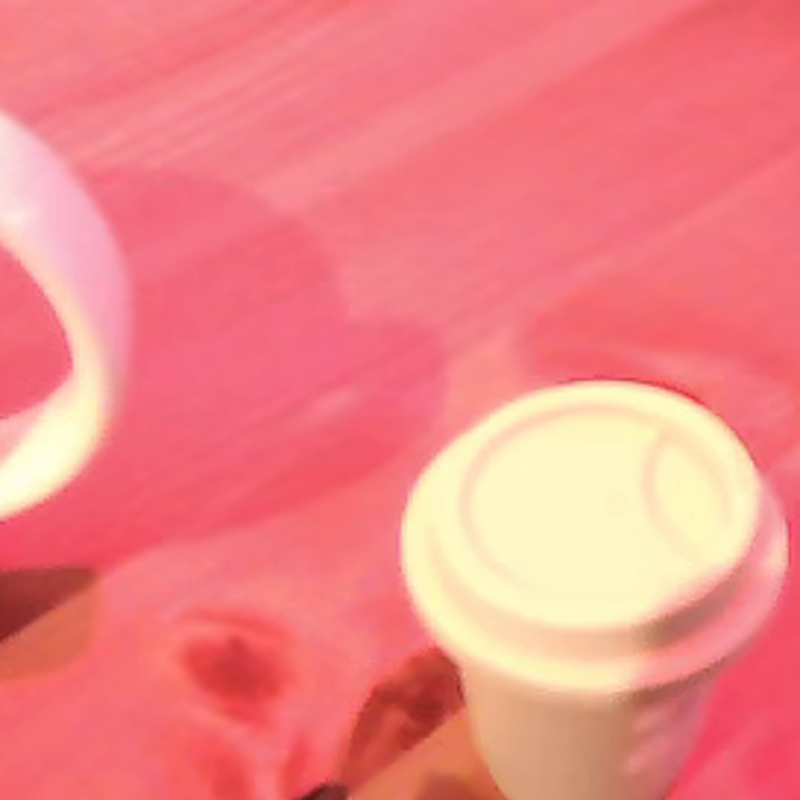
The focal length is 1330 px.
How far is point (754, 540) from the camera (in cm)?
12.2
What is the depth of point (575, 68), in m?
0.252
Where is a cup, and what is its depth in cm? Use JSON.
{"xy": [590, 543], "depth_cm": 12.0}
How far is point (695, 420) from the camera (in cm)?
13.0
